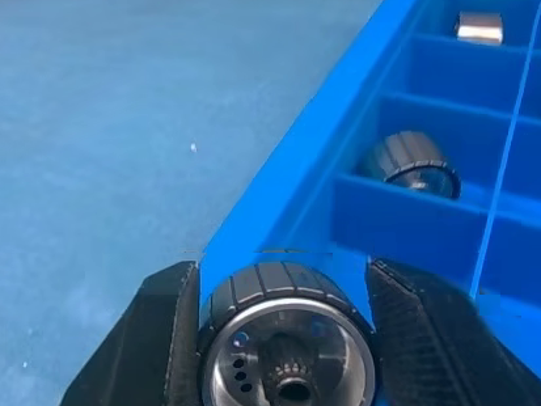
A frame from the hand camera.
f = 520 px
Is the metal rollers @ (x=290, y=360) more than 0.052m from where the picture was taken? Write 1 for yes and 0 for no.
1
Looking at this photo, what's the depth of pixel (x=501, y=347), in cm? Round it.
7cm, roughly.
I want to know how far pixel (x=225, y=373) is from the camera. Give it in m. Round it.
Depth: 0.09m.
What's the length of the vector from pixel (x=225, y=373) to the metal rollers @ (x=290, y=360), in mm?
Estimated: 13mm.
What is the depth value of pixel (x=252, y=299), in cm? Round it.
About 9cm.
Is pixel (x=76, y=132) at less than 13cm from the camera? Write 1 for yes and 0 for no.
0
